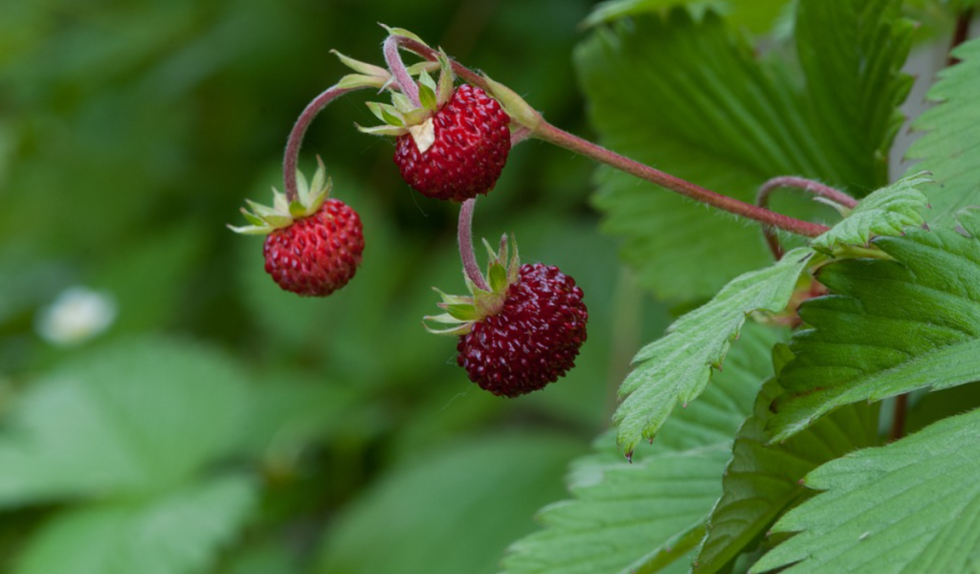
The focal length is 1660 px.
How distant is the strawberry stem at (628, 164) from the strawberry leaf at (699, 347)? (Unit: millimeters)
~17 mm.

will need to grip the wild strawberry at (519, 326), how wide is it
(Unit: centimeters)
~1.2 cm.

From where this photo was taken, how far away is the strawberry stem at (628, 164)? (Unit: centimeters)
~13.7 cm.

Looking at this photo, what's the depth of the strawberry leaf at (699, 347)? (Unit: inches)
~5.2 in.

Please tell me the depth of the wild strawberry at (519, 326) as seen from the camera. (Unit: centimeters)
~14.4 cm.

